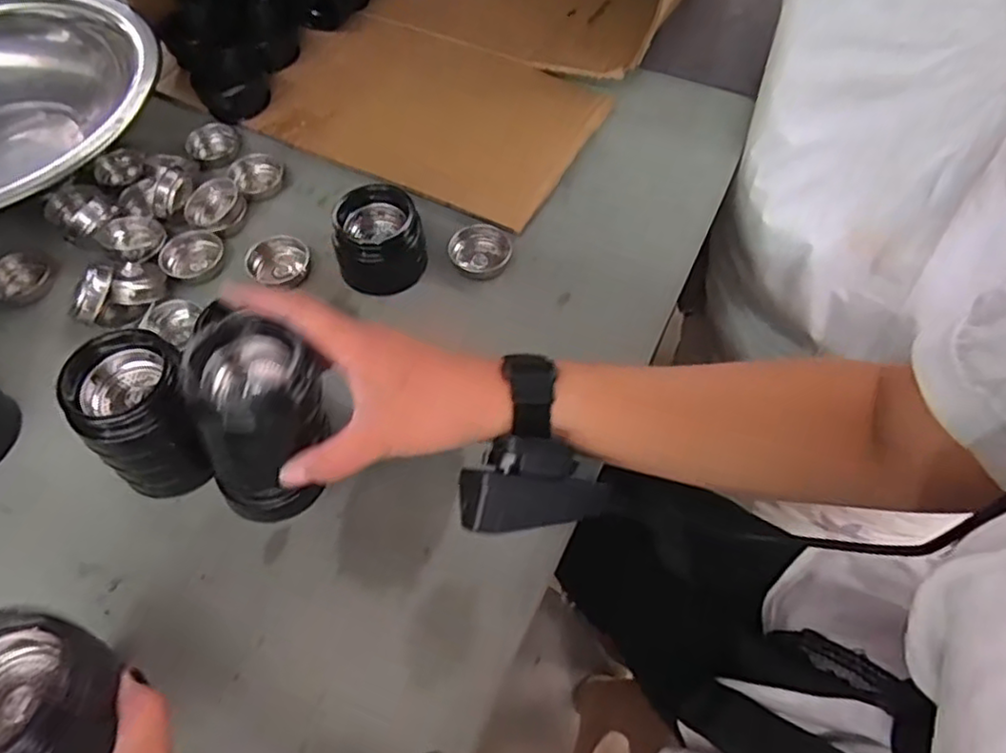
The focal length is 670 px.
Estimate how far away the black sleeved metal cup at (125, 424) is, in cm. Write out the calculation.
Edge pixels: (110, 333), (156, 499)
True span ≈ 9.7 cm
Apparent span = √((156 - 110)² + (499 - 333)²) = 172 px
Distance from the camera = focal length · true span / apparent span = 670 · 9.7 / 172 = 37.8 cm
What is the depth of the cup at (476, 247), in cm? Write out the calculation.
Edge pixels: (447, 251), (513, 251)
True span ≈ 4.9 cm
Apparent span = 513 - 447 = 66 px
Distance from the camera = focal length · true span / apparent span = 670 · 4.9 / 66 = 49.7 cm
